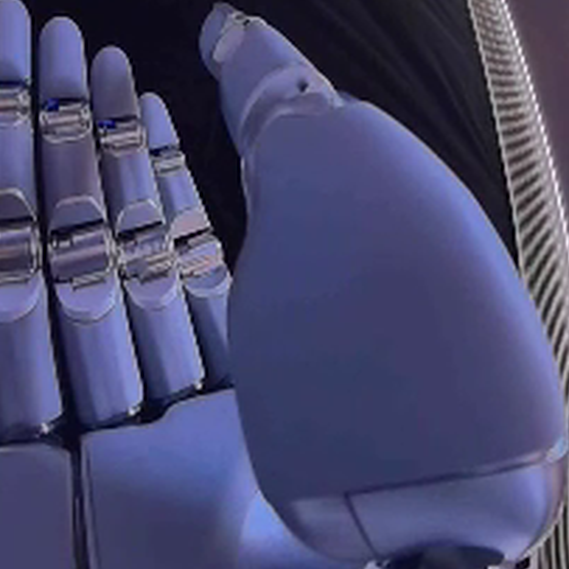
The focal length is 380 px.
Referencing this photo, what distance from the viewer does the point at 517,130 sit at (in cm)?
166.6

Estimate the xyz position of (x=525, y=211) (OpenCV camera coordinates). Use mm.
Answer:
(1150, -220, 1582)

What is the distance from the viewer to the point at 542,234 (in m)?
1.498

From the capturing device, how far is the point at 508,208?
1.669m

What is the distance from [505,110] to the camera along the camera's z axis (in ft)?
5.693

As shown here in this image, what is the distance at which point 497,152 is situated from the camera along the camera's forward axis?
5.622 ft

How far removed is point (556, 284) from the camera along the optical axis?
1.381m

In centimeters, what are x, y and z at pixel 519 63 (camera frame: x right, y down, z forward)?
(130.7, -88.7, 166.0)

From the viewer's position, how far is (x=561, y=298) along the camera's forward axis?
134.7 cm

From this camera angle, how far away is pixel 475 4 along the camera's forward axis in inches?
76.73

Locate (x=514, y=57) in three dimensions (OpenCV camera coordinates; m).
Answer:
(1.304, -0.933, 1.697)

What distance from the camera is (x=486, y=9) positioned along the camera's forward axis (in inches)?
73.96
